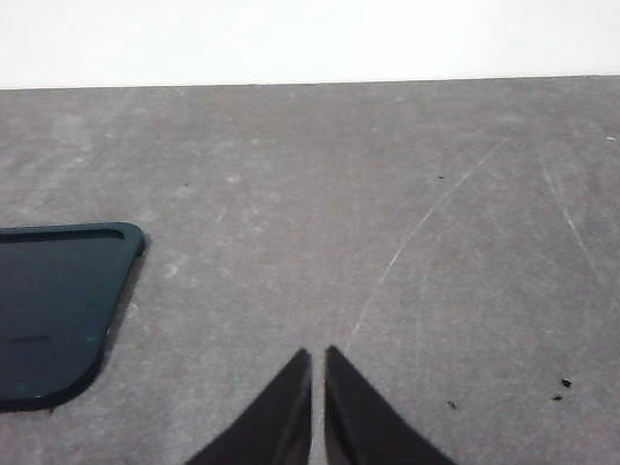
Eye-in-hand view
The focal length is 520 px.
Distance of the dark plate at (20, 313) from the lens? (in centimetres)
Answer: The z-distance from the camera to the dark plate at (20, 313) is 31 centimeters.
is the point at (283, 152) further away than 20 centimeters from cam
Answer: Yes.
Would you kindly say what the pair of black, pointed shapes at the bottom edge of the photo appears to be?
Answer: They appear to be the two fingers of the gripper.
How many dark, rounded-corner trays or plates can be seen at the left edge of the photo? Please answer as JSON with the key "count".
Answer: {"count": 1}
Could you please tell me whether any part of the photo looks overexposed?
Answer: Yes, the strip along the top of the photo is so bright that it looks almost pure white.
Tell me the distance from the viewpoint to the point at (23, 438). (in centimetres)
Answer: The z-distance from the camera to the point at (23, 438) is 24 centimeters.
